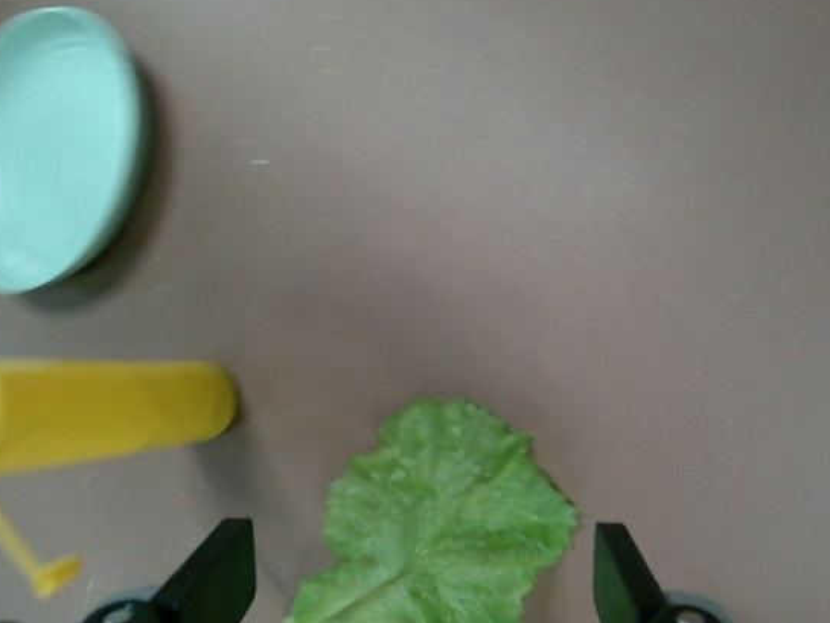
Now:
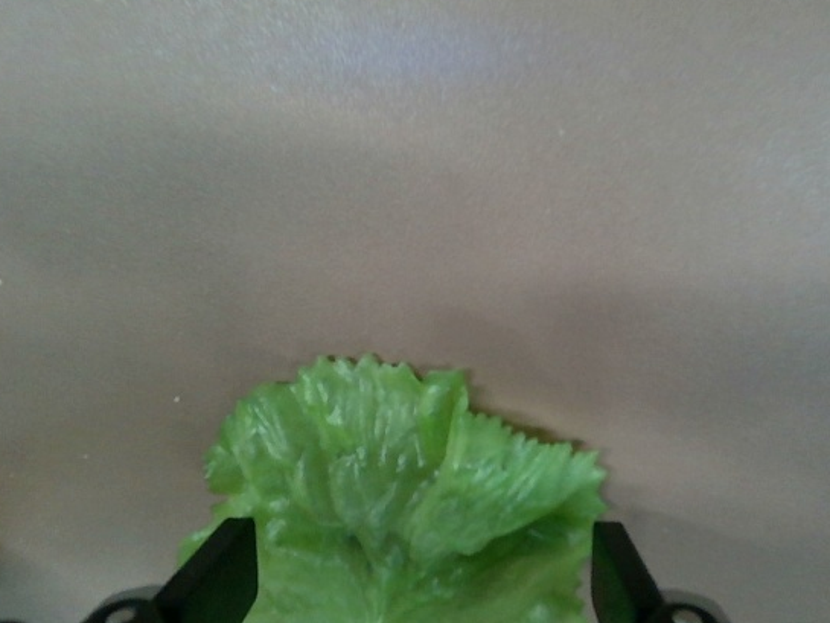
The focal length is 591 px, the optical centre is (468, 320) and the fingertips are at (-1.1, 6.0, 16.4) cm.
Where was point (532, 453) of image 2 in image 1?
[544, 488]
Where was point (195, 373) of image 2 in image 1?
[396, 379]
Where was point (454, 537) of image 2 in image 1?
[488, 512]
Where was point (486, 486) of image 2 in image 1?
[515, 492]
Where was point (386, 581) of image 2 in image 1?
[439, 526]
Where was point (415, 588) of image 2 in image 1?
[452, 538]
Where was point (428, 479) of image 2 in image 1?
[486, 483]
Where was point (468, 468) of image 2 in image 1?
[510, 479]
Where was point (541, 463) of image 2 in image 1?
[546, 496]
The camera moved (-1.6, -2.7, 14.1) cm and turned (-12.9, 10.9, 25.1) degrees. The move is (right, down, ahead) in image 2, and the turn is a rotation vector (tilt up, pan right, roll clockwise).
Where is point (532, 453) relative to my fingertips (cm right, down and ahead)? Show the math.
Same point in image 1: (544, 488)
Lens distortion: small
Without the rotation = (544, 488) rotated by (12.9, -10.9, -25.1) degrees = (467, 331)
Shift in y = 331 - 453 = -122 px
Pixels from centre = 331 - 320 = 11 px
Depth = (focal length × move down - pixels from centre × move ahead) / shift = (591 × (-2.7) - 11 × 14.1) / (-122) = (-1595.7 - 155.1) / (-122) = -1750.8 / (-122) = 14.4 cm
Right of the camera = (x - centre x) × depth / focal length = (532 - 468) × 14.4 / 591 = 1.6 cm
Down from the camera = (y - centre y) × depth / focal length = (453 - 320) × 14.4 / 591 = 3.2 cm
Offset = (right, down, depth) - fingertips = (1.6, 3.2, 14.4) - (-1.1, 6.0, 16.4) = (2.7, -2.8, -2.0) cm
Would the fingertips close on that exact spot? no
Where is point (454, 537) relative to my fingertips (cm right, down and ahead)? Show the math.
Same point in image 1: (488, 512)
Lens distortion: small
Without the rotation = (488, 512) rotated by (12.9, -10.9, -25.1) degrees = (428, 375)
Shift in y = 375 - 537 = -162 px
Pixels from centre = 375 - 320 = 55 px
Depth = (focal length × move down - pixels from centre × move ahead) / shift = (591 × (-2.7) - 55 × 14.1) / (-162) = (-1595.7 - 775.5) / (-162) = -2371.2 / (-162) = 14.6 cm
Right of the camera = (x - centre x) × depth / focal length = (454 - 468) × 14.6 / 591 = -0.3 cm
Down from the camera = (y - centre y) × depth / focal length = (537 - 320) × 14.6 / 591 = 5.4 cm
Offset = (right, down, depth) - fingertips = (-0.3, 5.4, 14.6) - (-1.1, 6.0, 16.4) = (0.8, -0.6, -1.8) cm
Would the fingertips close on that exact spot? yes
